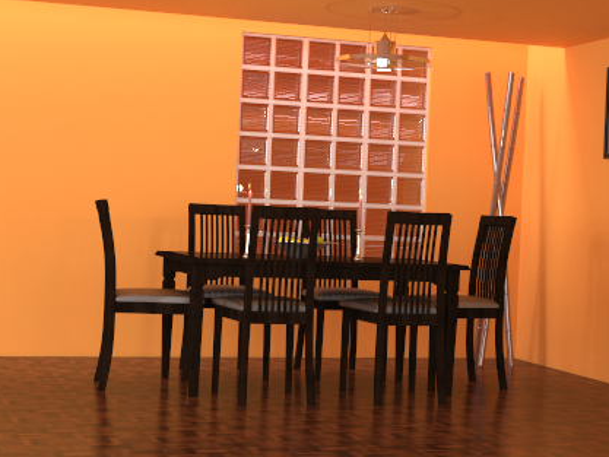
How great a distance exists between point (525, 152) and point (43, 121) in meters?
2.68

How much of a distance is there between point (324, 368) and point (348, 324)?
856mm

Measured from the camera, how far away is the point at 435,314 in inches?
214

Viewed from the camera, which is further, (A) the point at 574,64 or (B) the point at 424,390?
(A) the point at 574,64

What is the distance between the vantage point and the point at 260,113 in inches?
270

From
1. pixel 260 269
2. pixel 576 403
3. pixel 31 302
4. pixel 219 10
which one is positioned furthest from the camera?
pixel 31 302

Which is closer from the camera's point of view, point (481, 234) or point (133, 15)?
point (481, 234)

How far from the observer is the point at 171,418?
15.7 ft

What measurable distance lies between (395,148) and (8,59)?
2111 mm

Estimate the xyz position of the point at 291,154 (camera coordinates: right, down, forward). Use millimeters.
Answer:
(-70, -399, 6922)

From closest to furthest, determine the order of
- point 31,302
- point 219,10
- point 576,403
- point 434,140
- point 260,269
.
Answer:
point 260,269
point 576,403
point 219,10
point 31,302
point 434,140

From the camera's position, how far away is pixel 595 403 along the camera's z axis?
5619 millimetres

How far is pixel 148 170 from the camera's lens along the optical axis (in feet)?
21.9

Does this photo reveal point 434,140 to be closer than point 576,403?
No

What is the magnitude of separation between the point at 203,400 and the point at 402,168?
2.32 metres

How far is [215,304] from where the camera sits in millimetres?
5529

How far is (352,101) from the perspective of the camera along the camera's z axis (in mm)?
7016

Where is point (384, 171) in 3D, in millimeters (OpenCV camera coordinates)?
(440, -312, 7077)

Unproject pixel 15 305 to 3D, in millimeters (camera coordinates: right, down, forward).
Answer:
(-1443, 386, 6490)

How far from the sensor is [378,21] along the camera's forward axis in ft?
20.4

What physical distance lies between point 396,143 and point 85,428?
10.2 ft

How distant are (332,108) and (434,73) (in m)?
0.63

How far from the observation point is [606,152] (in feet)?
21.1
